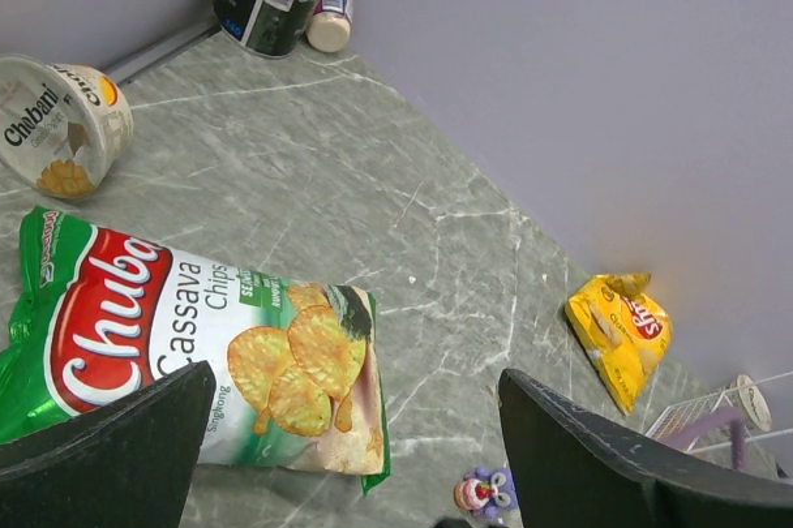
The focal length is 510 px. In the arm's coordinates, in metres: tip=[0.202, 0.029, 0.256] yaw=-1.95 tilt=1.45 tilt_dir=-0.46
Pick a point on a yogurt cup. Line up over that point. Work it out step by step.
Yogurt cup: pixel (52, 120)
Where the gripper would land: (145, 506)
Error right in the picture ~ -0.128 m
Error up in the picture ~ 0.224 m
Picture right, in the arm's axes = (cos(yaw), sin(yaw)) = (cos(-1.95), sin(-1.95)) = (-0.370, -0.929)
Picture up, in the arm's axes = (-sin(yaw), cos(yaw)) = (0.929, -0.370)
Move = error right * picture right + error up * picture up = -0.128 * (-0.370, -0.929) + 0.224 * (0.929, -0.370) = (0.255, 0.036) m
Target = tip + move = (0.202, 0.029) + (0.255, 0.036) = (0.457, 0.065) m
Distance to move = sqrt(0.255**2 + 0.036**2) = 0.258 m
Lined up already (within 0.02 m)? 0.258 >= 0.02, so no
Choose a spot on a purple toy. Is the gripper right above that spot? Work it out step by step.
Purple toy: pixel (487, 493)
Where the gripper would land: (145, 506)
Error right in the picture ~ 0.274 m
Error up in the picture ~ 0.038 m
Picture right, in the arm's axes = (cos(yaw), sin(yaw)) = (cos(-1.95), sin(-1.95)) = (-0.370, -0.929)
Picture up, in the arm's axes = (-sin(yaw), cos(yaw)) = (0.929, -0.370)
Move = error right * picture right + error up * picture up = 0.274 * (-0.370, -0.929) + 0.038 * (0.929, -0.370) = (-0.066, -0.269) m
Target = tip + move = (0.202, 0.029) + (-0.066, -0.269) = (0.136, -0.240) m
Distance to move = sqrt((-0.066)**2 + (-0.269)**2) = 0.277 m
Lined up (within 0.02 m)? 0.277 >= 0.02, so no
